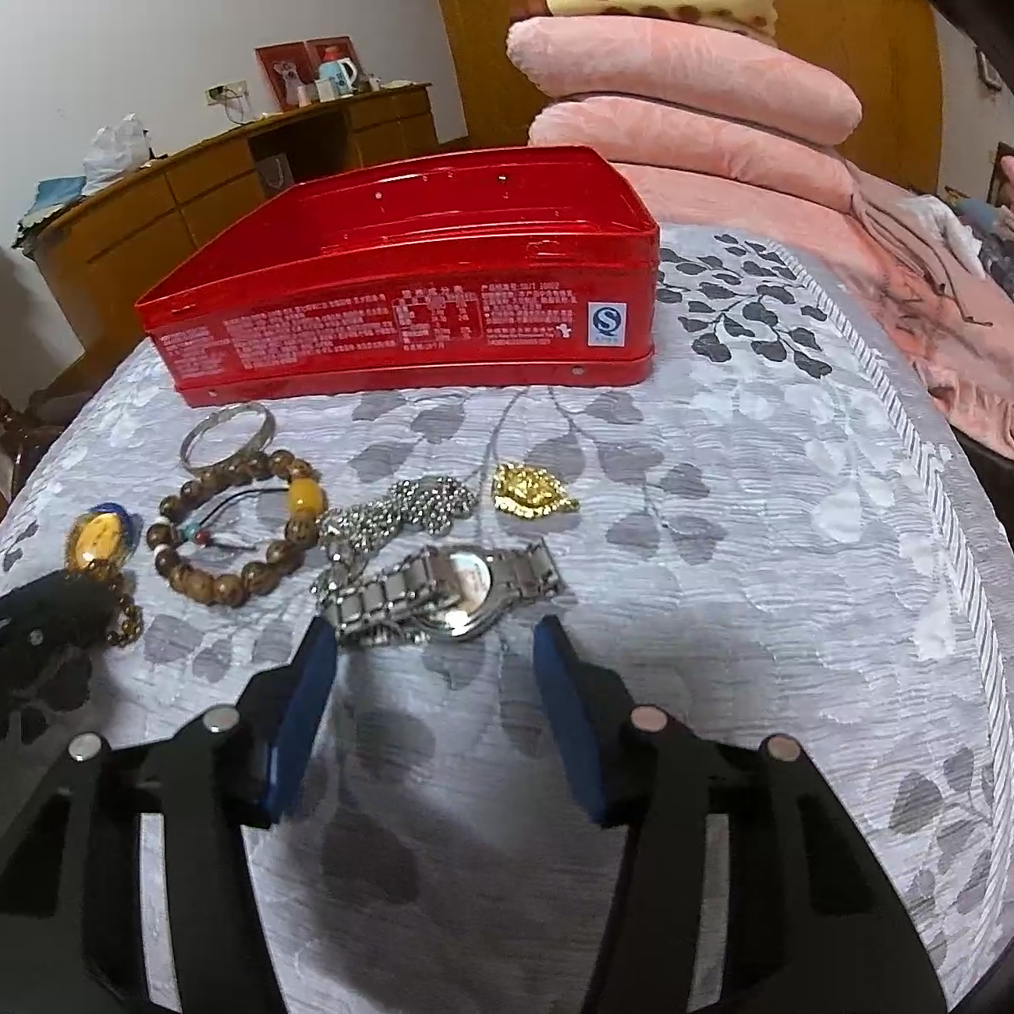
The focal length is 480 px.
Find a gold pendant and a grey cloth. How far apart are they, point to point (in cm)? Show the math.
Gold pendant: pixel (526, 491), depth ≈ 15.6 cm
Grey cloth: pixel (786, 551), depth ≈ 12.5 cm
Difference in the image plane ≈ 8.6 cm
Depth difference = 15.6 − 12.5 = 3.1 cm
Straight-line distance = √(difference in the image plane² + depth difference²) = √(8.6² + 3.1²) = 9.1 cm
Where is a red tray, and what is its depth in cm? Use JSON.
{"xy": [505, 265], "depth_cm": 15.3}
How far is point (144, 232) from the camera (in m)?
1.109
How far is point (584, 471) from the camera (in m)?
0.161
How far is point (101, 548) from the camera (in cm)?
16.5
